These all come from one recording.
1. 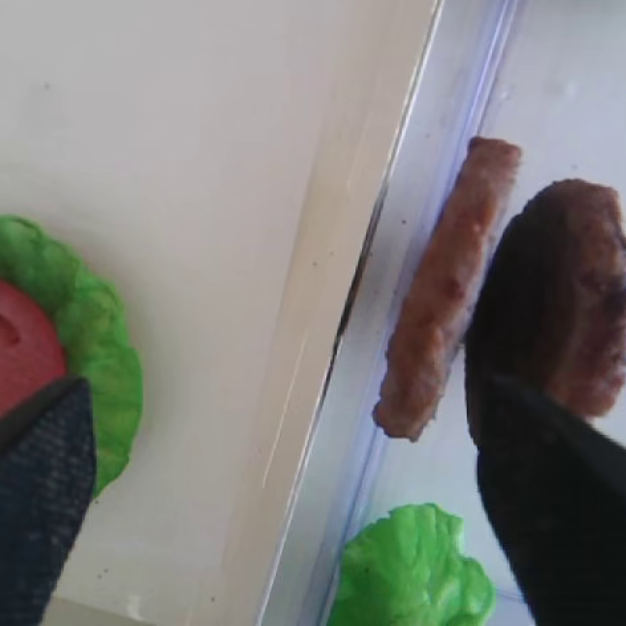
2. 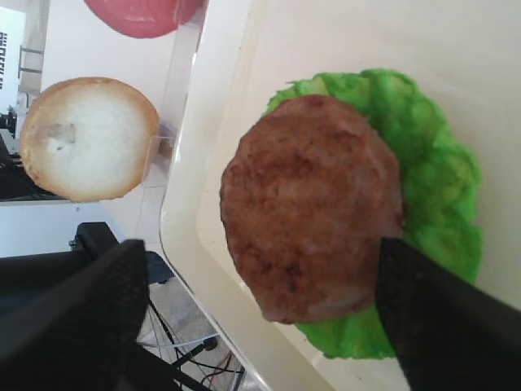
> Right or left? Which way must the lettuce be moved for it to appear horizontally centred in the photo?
left
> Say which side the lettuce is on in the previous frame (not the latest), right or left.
left
